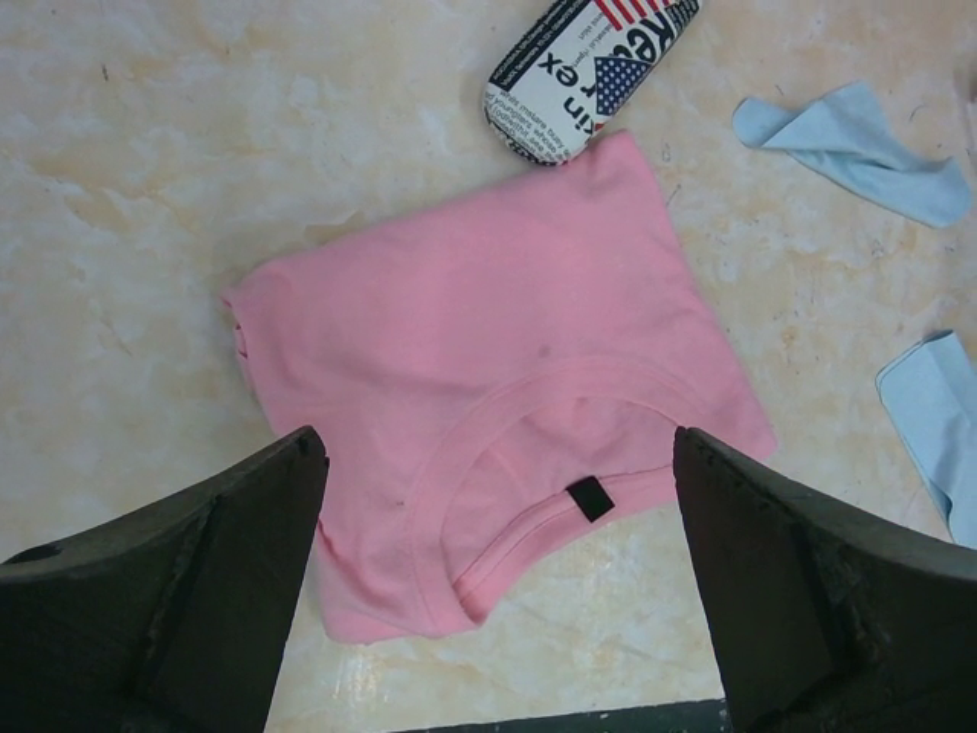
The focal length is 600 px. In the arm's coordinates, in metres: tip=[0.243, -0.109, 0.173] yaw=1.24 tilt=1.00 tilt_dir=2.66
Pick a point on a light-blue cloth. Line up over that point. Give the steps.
Light-blue cloth: at (840, 136)
Going straight down, the gripper lands at: (438, 438)
Error right in the image ≈ 0.233 m
Error up in the image ≈ 0.172 m
Image right, in the arm's axes = (cos(yaw), sin(yaw)) = (cos(1.24), sin(1.24)) = (0.325, 0.946)
Image up, in the arm's axes = (-sin(yaw), cos(yaw)) = (-0.946, 0.325)
Move = error right × image right + error up × image up = 0.233 × (0.325, 0.946) + 0.172 × (-0.946, 0.325) = (-0.087, 0.276) m
New position = tip + move = (0.243, -0.109) + (-0.087, 0.276) = (0.156, 0.167) m
Distance to move = √((-0.087)² + 0.276²) = 0.289 m
Lined up already (within 0.02 m)? 0.289 ≥ 0.02, so no
